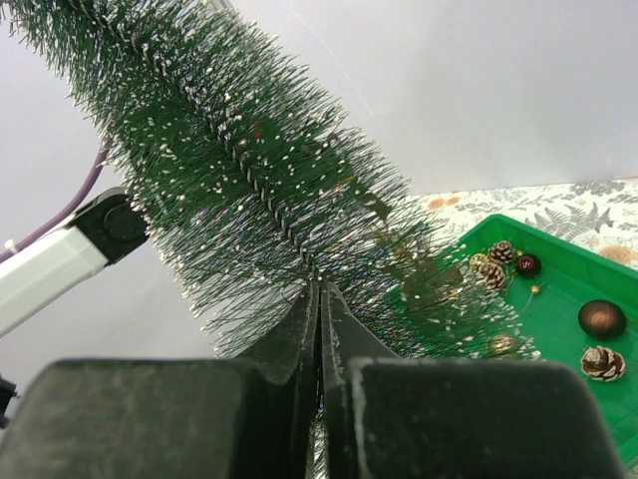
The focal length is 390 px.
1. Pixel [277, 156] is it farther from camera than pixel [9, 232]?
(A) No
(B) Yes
(A) No
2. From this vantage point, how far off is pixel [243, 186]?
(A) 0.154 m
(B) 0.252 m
(A) 0.154 m
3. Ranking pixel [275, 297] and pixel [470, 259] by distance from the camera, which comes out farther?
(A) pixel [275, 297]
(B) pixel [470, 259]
(B) pixel [470, 259]
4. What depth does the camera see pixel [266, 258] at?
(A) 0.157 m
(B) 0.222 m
(A) 0.157 m
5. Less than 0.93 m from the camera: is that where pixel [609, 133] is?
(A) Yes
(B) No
(A) Yes
